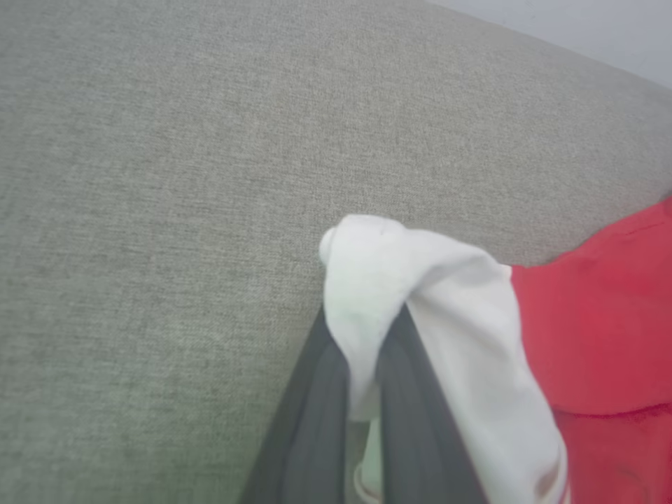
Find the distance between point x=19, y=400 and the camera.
11.3 centimeters
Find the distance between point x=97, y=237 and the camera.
13.8 centimeters
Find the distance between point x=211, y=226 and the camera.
14.8 centimeters
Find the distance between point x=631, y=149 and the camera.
23.8 centimeters
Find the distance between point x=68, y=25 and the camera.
19.1 centimeters
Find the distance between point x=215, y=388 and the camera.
12.4 centimeters
